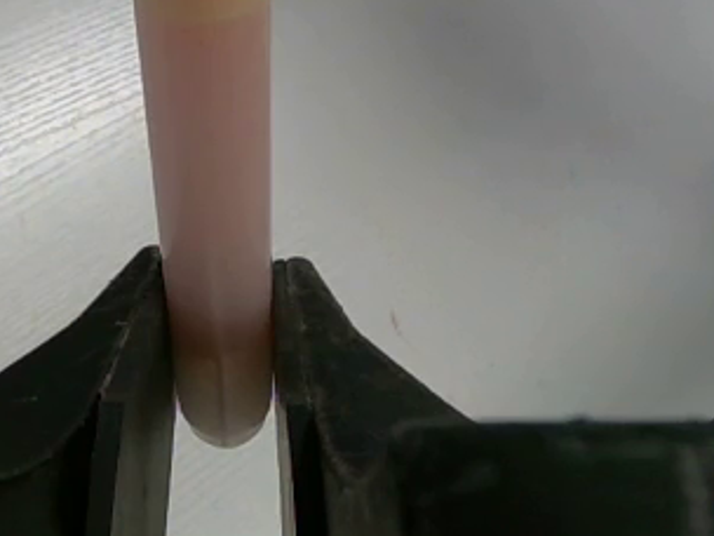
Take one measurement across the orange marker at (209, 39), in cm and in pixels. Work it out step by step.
Actual size ≈ 1.3 cm
Edge pixels: (140, 40), (269, 39)
Size in pixels = √((269 - 140)² + (40 - 39)²) = 129 px
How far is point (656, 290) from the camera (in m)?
0.465
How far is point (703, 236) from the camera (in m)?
0.490
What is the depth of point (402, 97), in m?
0.442
